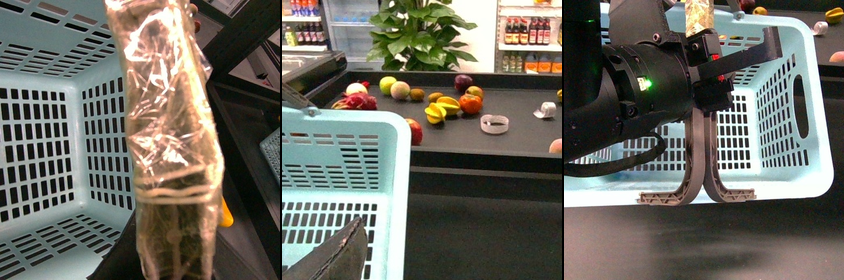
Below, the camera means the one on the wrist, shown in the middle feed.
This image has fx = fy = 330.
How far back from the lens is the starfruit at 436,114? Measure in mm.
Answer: 1165 millimetres
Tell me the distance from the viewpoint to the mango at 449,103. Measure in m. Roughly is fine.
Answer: 1.23 metres
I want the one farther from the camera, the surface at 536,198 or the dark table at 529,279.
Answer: the surface at 536,198
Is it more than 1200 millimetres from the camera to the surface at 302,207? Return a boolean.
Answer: false
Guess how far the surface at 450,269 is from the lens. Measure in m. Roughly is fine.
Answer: 0.61 metres
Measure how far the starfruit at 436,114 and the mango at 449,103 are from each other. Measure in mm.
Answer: 96 millimetres
